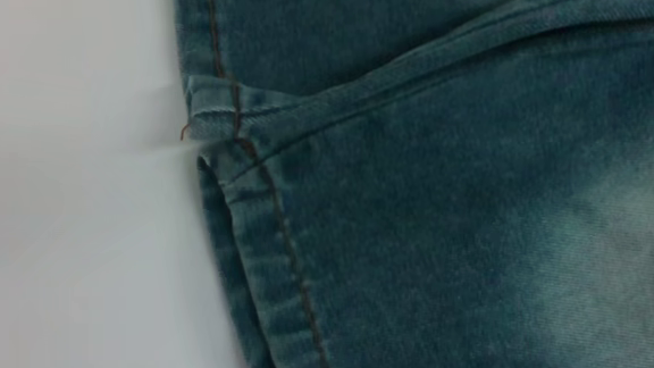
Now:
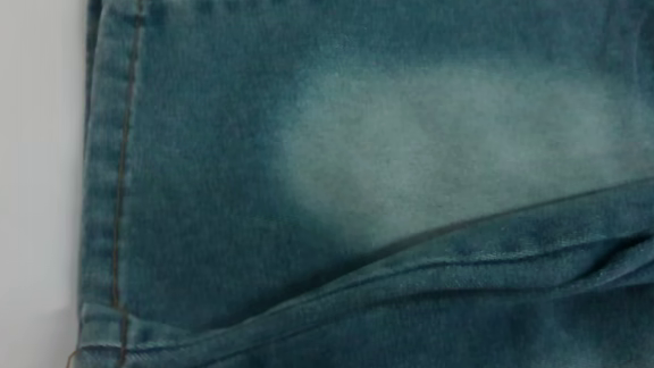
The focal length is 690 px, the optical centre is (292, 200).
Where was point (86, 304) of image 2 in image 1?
[192, 76]
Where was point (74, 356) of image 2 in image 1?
[187, 127]
